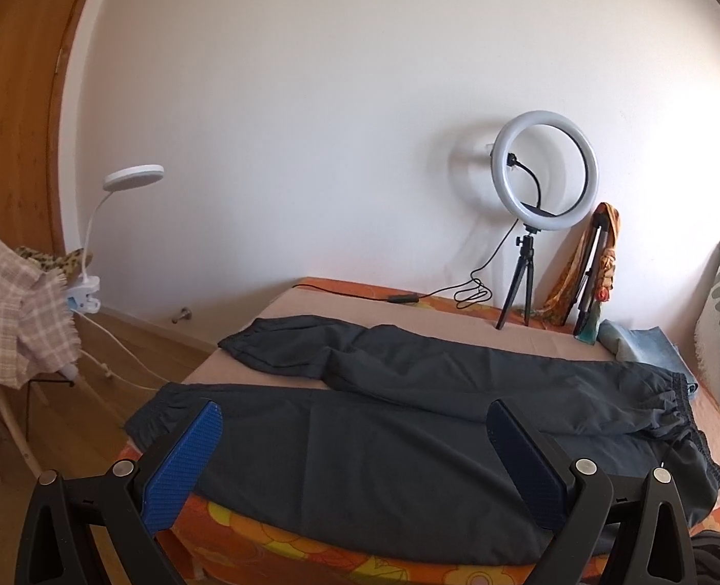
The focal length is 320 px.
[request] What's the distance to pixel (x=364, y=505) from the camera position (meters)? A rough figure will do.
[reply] 0.28 meters
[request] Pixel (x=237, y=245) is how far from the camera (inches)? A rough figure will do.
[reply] 32 inches
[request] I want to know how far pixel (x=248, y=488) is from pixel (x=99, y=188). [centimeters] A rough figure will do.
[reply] 125 centimeters
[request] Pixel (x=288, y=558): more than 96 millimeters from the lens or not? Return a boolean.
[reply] true
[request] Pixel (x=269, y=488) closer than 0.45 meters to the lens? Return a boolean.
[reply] true
